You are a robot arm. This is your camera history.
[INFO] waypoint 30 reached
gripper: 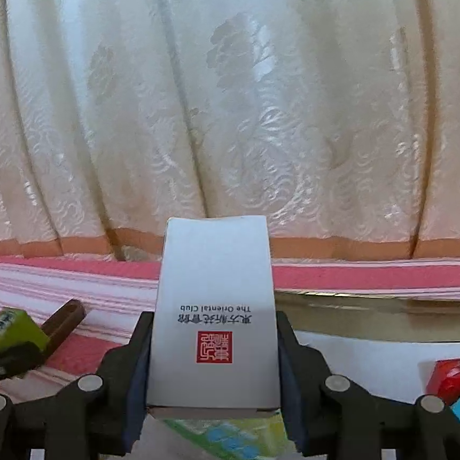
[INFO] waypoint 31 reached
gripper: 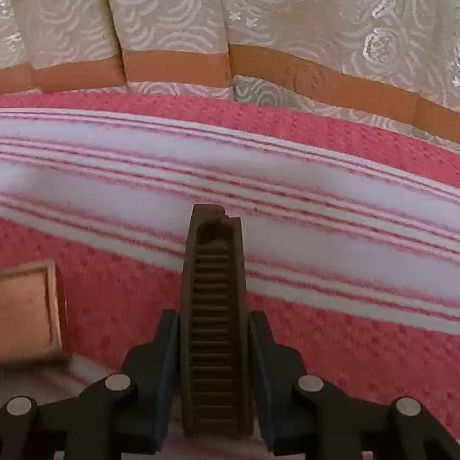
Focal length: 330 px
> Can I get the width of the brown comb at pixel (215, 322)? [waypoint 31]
About 0.024 m across.
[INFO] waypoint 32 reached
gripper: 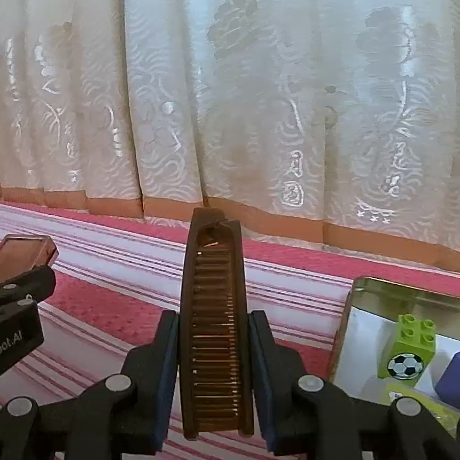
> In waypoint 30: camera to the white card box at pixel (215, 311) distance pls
Roughly 0.103 m from the viewpoint.
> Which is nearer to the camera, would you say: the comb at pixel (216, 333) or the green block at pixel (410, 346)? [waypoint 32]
Should be the comb.
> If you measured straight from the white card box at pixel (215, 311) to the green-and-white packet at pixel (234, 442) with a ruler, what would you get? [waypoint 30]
It's about 0.103 m.
